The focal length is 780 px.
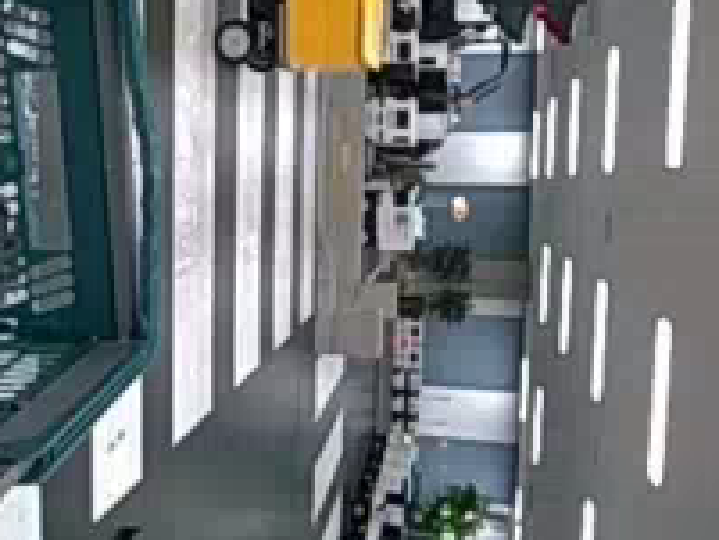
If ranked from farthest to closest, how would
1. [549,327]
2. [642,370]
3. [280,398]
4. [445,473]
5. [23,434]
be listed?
[445,473], [549,327], [642,370], [280,398], [23,434]

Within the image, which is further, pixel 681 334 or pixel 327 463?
pixel 327 463

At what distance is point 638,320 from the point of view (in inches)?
276.17

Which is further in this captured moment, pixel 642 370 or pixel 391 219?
pixel 391 219

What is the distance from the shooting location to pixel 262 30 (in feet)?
11.339

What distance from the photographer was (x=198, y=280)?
3.341 m

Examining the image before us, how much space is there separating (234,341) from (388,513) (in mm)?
6531

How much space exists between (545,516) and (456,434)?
3.769 meters

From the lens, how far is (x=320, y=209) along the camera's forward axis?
6451 mm

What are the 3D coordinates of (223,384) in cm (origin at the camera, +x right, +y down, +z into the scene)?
(-68.1, 56.8, 381.5)

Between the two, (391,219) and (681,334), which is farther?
(391,219)

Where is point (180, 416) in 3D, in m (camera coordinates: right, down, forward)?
(-0.748, 0.612, 3.177)

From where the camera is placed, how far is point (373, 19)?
3619mm

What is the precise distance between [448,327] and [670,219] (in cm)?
857.8

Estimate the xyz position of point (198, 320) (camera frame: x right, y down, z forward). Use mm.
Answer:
(-714, 221, 3367)

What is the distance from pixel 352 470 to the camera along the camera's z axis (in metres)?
9.773

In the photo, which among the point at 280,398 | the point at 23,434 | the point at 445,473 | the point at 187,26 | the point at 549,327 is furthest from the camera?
the point at 445,473

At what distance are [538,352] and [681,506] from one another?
7191mm

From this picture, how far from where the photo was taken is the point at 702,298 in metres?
5.415

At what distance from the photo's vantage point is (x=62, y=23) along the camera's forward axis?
0.337 metres

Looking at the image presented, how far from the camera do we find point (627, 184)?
7564 millimetres

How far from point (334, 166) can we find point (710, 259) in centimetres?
306.4

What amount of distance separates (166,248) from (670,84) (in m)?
4.748
